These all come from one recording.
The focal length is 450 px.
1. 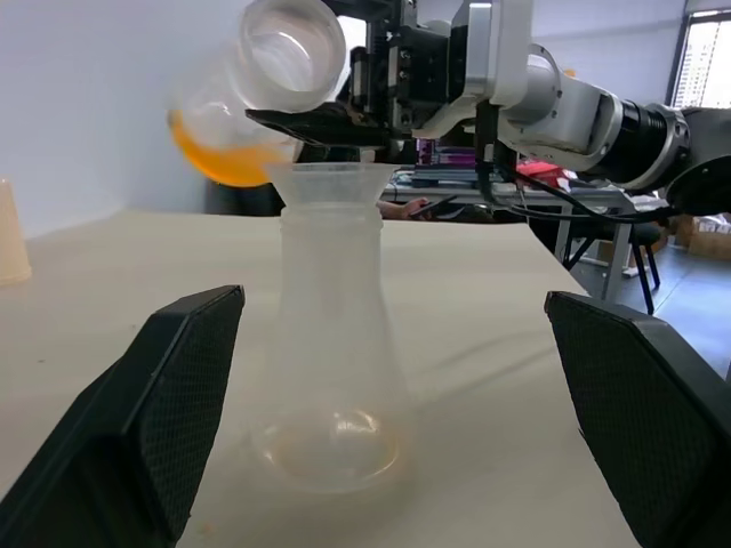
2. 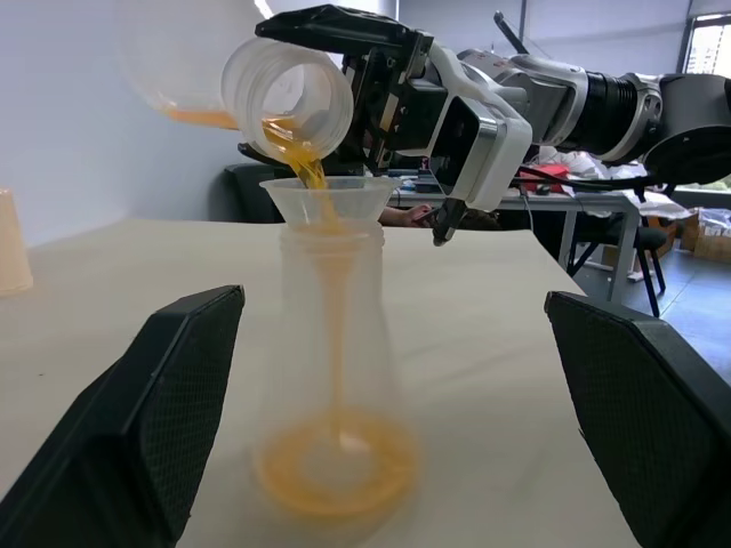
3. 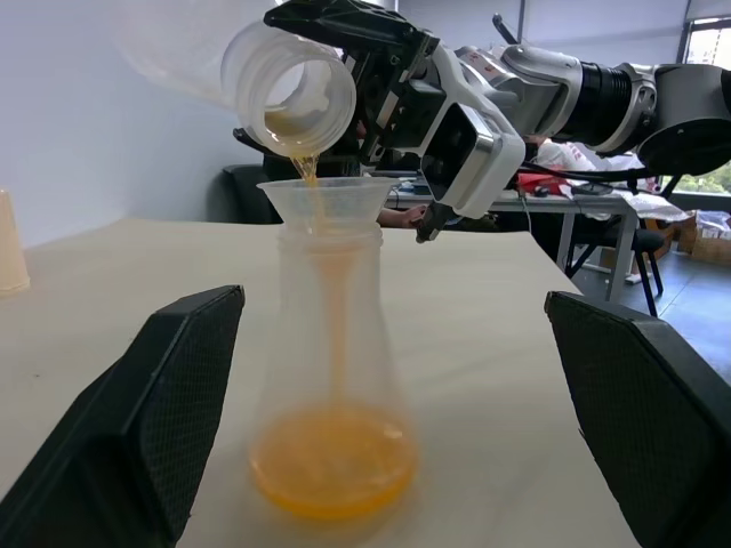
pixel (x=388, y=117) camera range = 214 mm
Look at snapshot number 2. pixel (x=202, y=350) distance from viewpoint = 75 mm
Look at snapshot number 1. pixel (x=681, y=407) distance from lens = 61 mm
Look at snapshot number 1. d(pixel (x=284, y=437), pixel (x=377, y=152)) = 165 mm
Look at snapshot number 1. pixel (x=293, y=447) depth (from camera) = 234 mm
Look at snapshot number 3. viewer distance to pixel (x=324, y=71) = 188 mm
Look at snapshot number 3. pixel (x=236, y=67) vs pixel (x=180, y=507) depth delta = 105 mm
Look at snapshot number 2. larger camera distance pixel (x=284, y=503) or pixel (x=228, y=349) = Pixel (x=284, y=503)
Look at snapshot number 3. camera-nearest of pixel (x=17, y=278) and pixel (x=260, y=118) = Pixel (x=260, y=118)
